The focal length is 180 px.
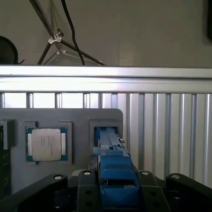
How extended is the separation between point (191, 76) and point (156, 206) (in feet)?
0.779

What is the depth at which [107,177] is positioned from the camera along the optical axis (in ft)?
0.359

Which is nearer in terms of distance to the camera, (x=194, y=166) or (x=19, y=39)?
(x=194, y=166)

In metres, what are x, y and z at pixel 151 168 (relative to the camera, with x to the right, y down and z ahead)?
(0.067, 0.093, 0.261)

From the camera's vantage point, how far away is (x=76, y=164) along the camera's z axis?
0.235m

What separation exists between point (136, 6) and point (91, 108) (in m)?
1.086

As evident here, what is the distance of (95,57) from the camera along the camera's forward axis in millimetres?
1058

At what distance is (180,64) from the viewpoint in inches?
44.84

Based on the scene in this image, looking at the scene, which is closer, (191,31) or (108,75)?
(108,75)

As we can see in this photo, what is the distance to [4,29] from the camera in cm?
98.1

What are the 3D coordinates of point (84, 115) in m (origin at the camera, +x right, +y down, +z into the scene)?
(-0.030, 0.013, 0.240)

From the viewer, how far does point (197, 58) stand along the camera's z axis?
3.793 ft

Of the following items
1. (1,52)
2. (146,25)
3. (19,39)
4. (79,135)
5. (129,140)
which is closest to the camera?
(79,135)

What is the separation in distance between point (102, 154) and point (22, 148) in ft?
0.471

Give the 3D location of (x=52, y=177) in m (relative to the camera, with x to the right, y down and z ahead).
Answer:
(-0.033, 0.045, 0.106)

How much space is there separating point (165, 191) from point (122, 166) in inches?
1.22

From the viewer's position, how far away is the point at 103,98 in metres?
0.253

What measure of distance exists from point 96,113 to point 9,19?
1059 mm

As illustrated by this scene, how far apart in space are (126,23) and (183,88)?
0.954m

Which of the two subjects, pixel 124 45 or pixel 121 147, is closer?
pixel 121 147

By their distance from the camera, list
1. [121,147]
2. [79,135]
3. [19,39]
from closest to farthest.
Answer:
[121,147]
[79,135]
[19,39]

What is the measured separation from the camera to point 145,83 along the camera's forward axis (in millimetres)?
263

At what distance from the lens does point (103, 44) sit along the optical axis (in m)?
1.069
